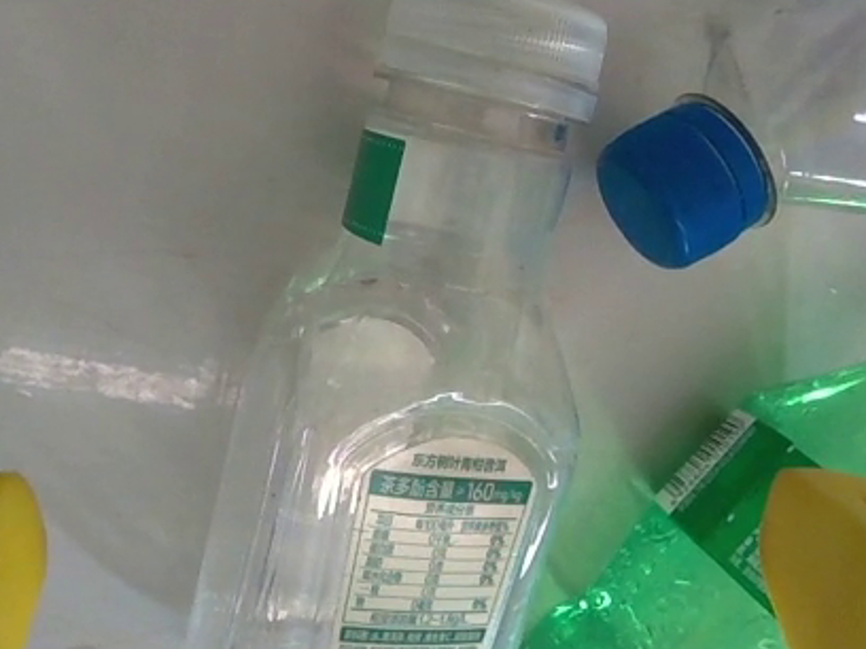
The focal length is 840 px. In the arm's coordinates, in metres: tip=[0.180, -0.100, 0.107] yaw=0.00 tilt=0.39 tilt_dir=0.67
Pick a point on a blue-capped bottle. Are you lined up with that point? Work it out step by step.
Blue-capped bottle: pixel (864, 58)
Spot straight below the gripper: (325, 385)
Gap right in the picture ≈ 0.107 m
Gap up in the picture ≈ 0.047 m
Picture right, in the arm's axes = (cos(yaw), sin(yaw)) = (cos(0.00), sin(0.00)) = (1.000, 0.000)
Picture up, in the arm's axes = (-sin(yaw), cos(yaw)) = (0.000, 1.000)
Move = gap right · picture right + gap up · picture up = 0.107 · (1.000, 0.000) + 0.047 · (0.000, 1.000) = (0.107, 0.047) m
Target = tip + move = (0.180, -0.100) + (0.107, 0.047) = (0.287, -0.053) m
Distance to move = √(0.107² + 0.047²) = 0.117 m
Lined up (within 0.02 m)? 0.117 ≥ 0.02, so no
